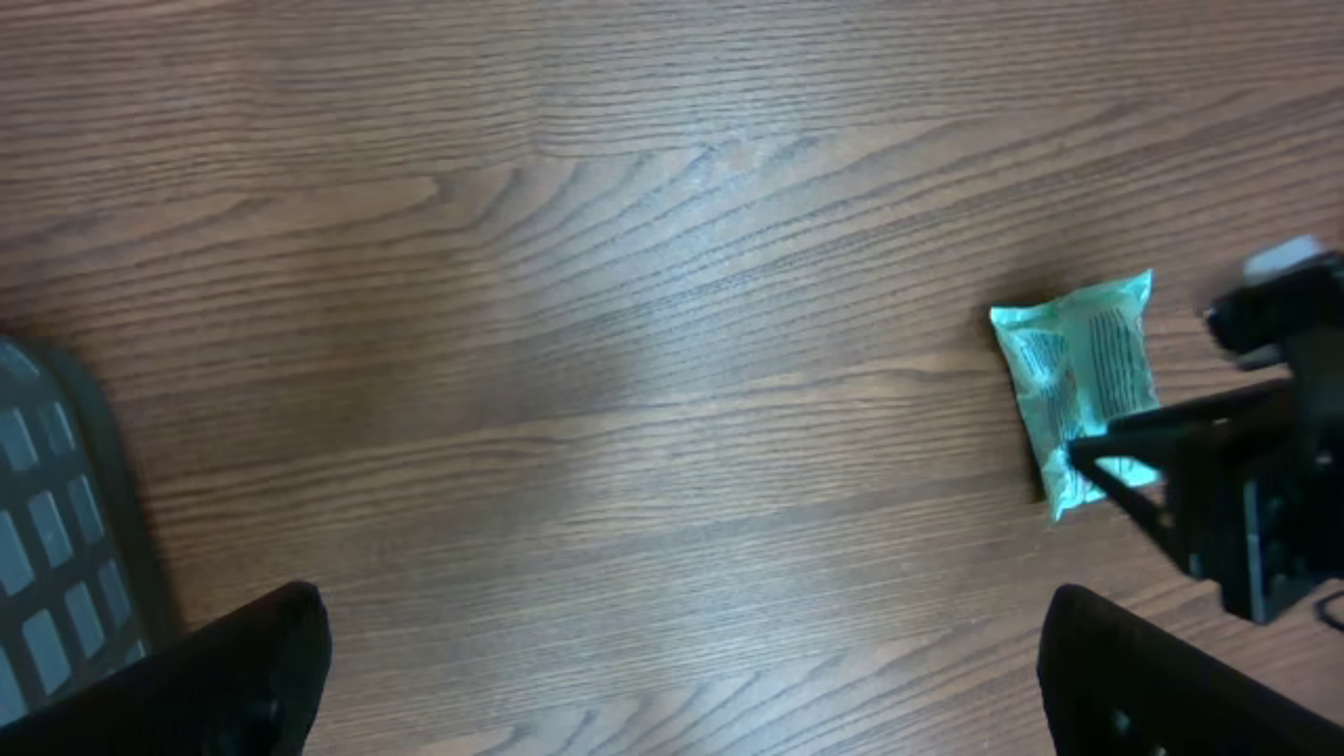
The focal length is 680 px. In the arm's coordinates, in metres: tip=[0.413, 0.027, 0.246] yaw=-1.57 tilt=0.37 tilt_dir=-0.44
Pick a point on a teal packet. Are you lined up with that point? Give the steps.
Teal packet: at (1072, 339)
Where the gripper would land: (589, 385)
Offset right in the picture ≈ 0.252 m
Offset up in the picture ≈ 0.026 m
Picture right, in the arm's axes = (cos(yaw), sin(yaw)) = (cos(-1.57), sin(-1.57)) = (0.001, -1.000)
Picture up, in the arm's axes = (-sin(yaw), cos(yaw)) = (1.000, 0.001)
Move = offset right × picture right + offset up × picture up = 0.252 × (0.001, -1.000) + 0.026 × (1.000, 0.001) = (0.026, -0.252) m
Target = tip + move = (0.413, 0.027) + (0.026, -0.252) = (0.439, -0.225) m
Distance to move = √(0.026² + (-0.252)²) = 0.253 m
Lined up (within 0.02 m)? 0.253 ≥ 0.02, so no
